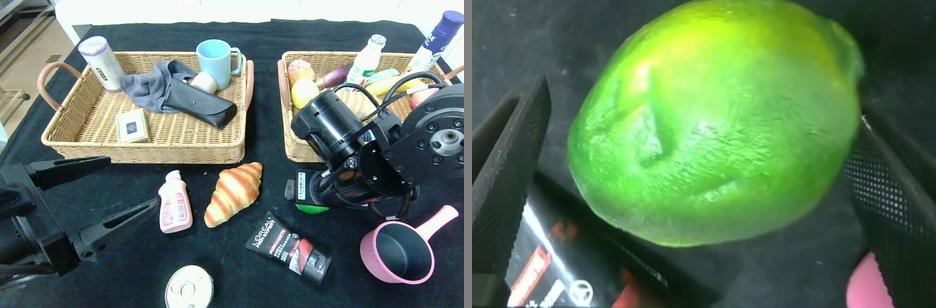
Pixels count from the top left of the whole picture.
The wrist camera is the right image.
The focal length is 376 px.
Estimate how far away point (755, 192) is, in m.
0.08
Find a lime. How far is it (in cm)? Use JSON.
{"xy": [718, 120], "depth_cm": 7.5}
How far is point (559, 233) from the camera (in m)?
0.15
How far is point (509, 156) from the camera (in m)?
0.09
